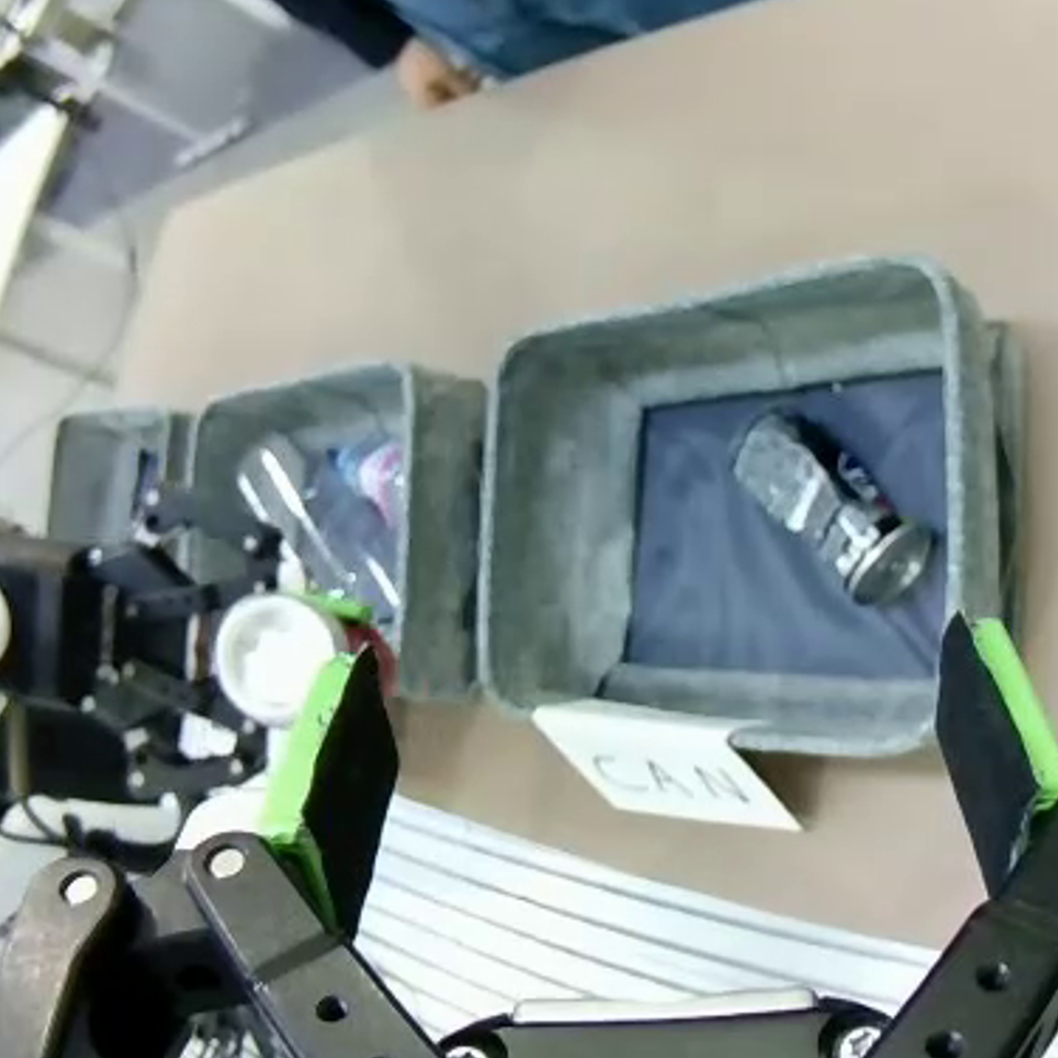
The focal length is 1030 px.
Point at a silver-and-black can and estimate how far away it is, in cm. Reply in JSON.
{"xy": [791, 466], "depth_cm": 52.9}
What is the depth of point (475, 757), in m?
0.673
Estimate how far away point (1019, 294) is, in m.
0.529
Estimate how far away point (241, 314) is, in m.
1.057
